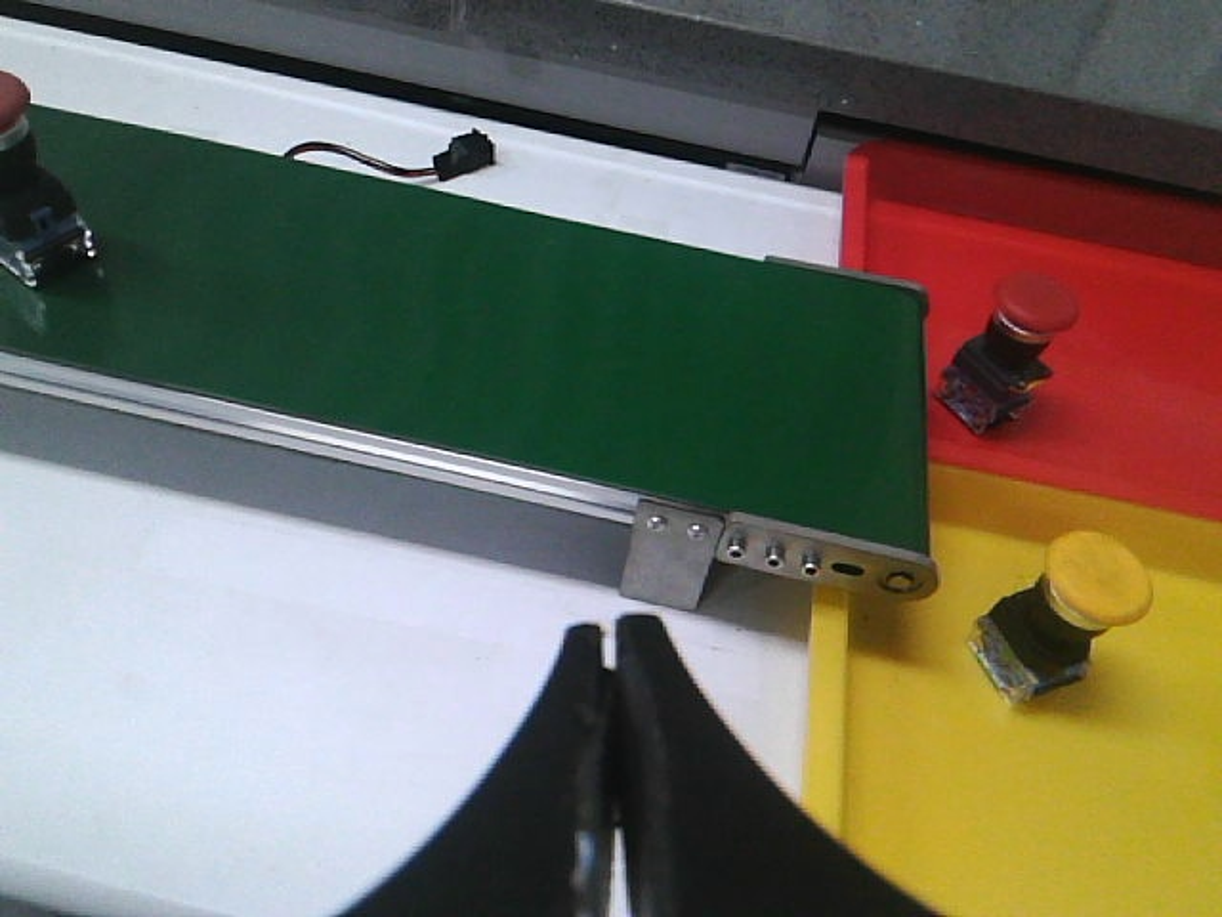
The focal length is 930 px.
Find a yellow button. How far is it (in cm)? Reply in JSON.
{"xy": [1100, 587], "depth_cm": 33.7}
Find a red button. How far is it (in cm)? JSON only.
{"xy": [1037, 304], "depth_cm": 42.1}
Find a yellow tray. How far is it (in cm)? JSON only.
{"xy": [1072, 801], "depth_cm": 35.8}
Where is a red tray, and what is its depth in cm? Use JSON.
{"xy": [1127, 419], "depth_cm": 48.9}
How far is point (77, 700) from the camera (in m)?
0.352
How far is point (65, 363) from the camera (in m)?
0.363
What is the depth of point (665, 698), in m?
0.092
